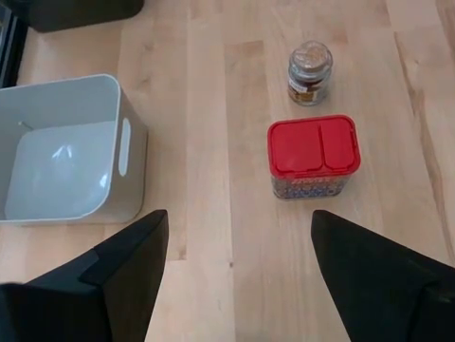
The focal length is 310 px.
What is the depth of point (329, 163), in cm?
22.4
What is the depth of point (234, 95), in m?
0.350
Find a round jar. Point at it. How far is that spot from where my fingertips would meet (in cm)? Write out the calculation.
Where the fingertips would meet: at (240, 227), depth ≈ 11.0 cm
Round jar: at (311, 61), depth ≈ 27.7 cm
Forward = object depth - fingertip depth = 27.7 - 11.0 = 16.7 cm
Right of the fingertips ≈ 8.0 cm
Down from the fingertips ≈ -12.1 cm
Distance = √(forward² + right² + down²) = √(16.7² + 8.0² + (-12.1)²) = 22.1 cm
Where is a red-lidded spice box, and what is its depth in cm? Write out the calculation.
Pixel: (314, 146)
Edges: (269, 162), (358, 152)
Apparent span = √((358 - 269)² + (162 - 152)²) = 90 px
Real span ≈ 6.5 cm
Depth = focal length · real span / apparent span = 310 · 6.5 / 90 = 22.4 cm
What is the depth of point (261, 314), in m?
0.276
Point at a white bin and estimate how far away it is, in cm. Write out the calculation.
Pixel: (54, 170)
Edges: (38, 85), (38, 220)
Apparent span = 220 - 85 = 135 px
Real span ≈ 15.3 cm
Depth = focal length · real span / apparent span = 310 · 15.3 / 135 = 35.1 cm
